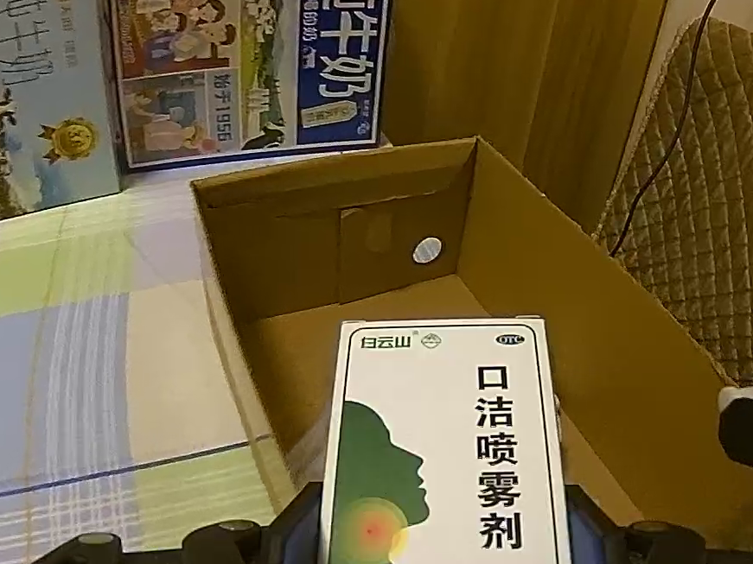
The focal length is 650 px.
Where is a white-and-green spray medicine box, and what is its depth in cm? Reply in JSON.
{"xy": [446, 493], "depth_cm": 12.5}
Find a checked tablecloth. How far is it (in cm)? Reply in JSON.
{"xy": [31, 329], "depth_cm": 43.2}
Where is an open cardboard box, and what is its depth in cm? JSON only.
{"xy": [532, 277], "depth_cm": 44.1}
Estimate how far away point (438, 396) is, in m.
0.141
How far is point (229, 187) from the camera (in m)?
0.383
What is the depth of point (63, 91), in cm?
47.4
